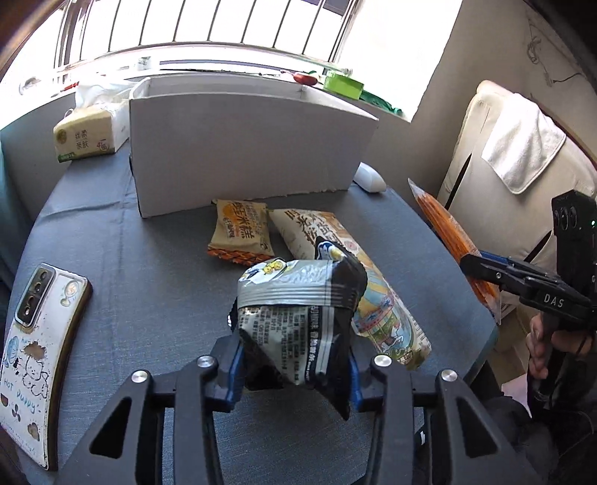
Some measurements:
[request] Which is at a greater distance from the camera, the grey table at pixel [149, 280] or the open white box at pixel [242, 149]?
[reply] Of the grey table at pixel [149, 280] and the open white box at pixel [242, 149], the one farther from the camera is the open white box.
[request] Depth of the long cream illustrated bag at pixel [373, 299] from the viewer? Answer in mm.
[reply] The range from the camera to the long cream illustrated bag at pixel [373, 299] is 144 mm.
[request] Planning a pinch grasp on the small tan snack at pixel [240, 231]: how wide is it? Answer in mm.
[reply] The width of the small tan snack at pixel [240, 231] is 47 mm.
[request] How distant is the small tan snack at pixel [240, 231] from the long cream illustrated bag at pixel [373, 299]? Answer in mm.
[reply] The straight-line distance between the long cream illustrated bag at pixel [373, 299] and the small tan snack at pixel [240, 231] is 118 mm.
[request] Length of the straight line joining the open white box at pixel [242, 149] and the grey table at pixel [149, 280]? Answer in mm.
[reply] Taking depth into account, the open white box at pixel [242, 149] and the grey table at pixel [149, 280] are 142 mm apart.
